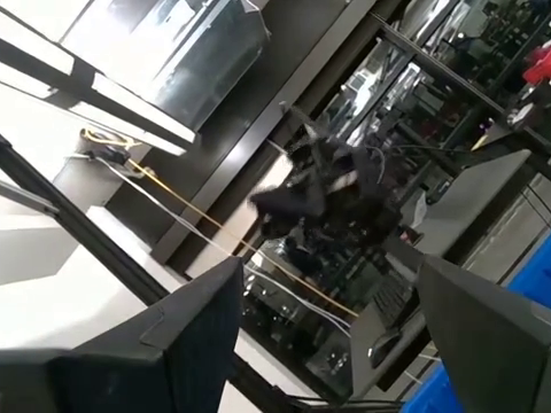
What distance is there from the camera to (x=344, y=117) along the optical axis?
3.60 metres

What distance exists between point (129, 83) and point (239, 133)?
1299mm

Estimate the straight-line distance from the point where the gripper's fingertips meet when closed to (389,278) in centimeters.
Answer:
133.4

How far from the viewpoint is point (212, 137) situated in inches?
137.44

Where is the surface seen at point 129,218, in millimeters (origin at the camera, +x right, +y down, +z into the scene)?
(-1350, 112, 3535)

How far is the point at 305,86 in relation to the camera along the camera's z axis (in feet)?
11.26

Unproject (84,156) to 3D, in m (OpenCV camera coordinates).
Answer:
(-1.489, -0.391, 2.993)

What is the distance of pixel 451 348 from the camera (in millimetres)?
84

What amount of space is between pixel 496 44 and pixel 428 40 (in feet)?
2.11

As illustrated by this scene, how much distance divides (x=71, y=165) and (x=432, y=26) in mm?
3418

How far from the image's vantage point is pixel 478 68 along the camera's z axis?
11.224 ft

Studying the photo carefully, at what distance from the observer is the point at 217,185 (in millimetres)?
3483

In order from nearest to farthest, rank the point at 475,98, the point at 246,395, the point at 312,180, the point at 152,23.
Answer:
the point at 312,180 < the point at 246,395 < the point at 152,23 < the point at 475,98

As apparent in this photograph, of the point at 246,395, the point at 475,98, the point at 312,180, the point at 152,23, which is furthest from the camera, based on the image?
the point at 475,98

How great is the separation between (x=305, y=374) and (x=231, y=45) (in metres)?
2.98

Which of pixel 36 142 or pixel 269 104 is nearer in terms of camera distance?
pixel 36 142

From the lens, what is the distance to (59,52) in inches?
52.48

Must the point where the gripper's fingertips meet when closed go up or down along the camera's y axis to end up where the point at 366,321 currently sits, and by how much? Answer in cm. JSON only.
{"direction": "down", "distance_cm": 38.5}

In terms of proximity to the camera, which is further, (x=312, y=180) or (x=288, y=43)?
(x=288, y=43)

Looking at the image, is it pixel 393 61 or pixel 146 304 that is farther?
pixel 393 61

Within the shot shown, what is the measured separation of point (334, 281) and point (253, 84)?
199.9cm

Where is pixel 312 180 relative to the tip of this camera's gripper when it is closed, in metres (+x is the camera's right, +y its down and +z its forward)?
(0.028, -0.049, 0.333)

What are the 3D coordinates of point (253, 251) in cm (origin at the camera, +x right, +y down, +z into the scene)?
(-20.5, 43.2, 356.7)

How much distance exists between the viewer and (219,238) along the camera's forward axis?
3562 millimetres

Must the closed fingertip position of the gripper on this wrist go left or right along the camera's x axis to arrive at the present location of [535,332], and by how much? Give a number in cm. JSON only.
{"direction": "right", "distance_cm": 2.7}

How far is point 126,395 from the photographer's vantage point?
0.05 meters

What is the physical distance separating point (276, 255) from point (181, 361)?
138.50 inches
